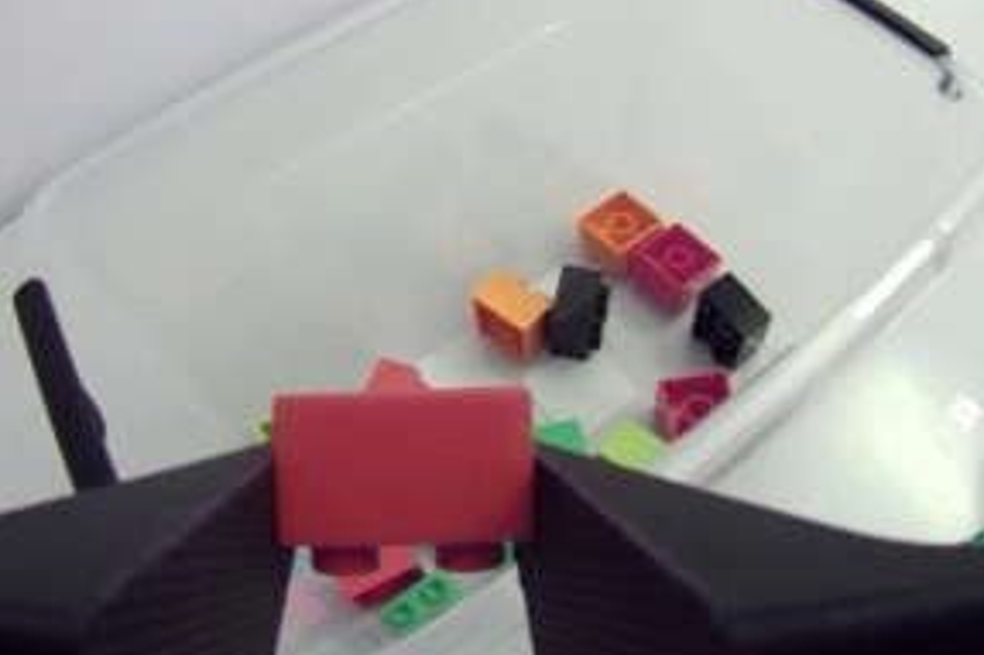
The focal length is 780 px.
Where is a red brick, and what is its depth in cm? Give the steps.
Pixel: (406, 464)
Endpoints: (401, 385), (404, 546)
Apparent size = sqrt((404 - 401)**2 + (546 - 385)**2) = 161 px
True size ~ 2.1 cm
Distance from the camera = focal length * true size / apparent size = 780 * 2.1 / 161 = 10.2 cm
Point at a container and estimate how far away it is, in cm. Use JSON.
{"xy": [900, 207], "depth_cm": 24.4}
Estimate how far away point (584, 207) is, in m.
0.38
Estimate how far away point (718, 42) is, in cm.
29.2
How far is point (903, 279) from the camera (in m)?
0.17
